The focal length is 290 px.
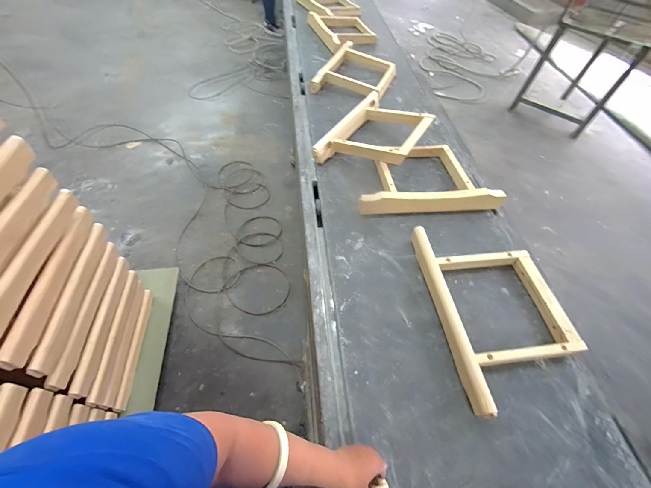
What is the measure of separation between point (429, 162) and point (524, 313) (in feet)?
2.09

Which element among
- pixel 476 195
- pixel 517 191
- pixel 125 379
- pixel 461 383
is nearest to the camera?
pixel 461 383

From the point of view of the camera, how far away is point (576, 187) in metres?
2.01

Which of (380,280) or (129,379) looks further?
(129,379)

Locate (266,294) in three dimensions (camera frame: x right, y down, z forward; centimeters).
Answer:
(-32.2, 27.7, 159.2)

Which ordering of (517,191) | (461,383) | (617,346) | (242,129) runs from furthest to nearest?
(242,129) > (517,191) > (617,346) > (461,383)

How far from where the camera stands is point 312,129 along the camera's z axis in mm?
1231

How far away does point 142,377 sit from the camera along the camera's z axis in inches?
49.44

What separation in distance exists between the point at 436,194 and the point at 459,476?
0.74 m

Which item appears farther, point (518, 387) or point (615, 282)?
point (615, 282)

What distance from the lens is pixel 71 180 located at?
205.5 centimetres

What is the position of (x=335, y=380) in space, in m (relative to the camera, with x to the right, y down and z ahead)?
(0.023, 0.323, 0.688)

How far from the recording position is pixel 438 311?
76.1cm

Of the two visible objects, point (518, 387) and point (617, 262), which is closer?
point (518, 387)

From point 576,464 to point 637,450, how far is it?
0.544 feet

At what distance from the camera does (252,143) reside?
7.437 ft

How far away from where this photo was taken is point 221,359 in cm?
139.8

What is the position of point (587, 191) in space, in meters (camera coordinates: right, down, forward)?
(1.781, -0.358, 1.971)

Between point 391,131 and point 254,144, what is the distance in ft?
4.62

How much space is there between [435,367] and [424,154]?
801mm

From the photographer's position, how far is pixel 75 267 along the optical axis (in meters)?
0.93

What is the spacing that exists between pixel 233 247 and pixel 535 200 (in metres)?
2.04

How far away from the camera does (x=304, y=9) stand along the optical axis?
1864 millimetres
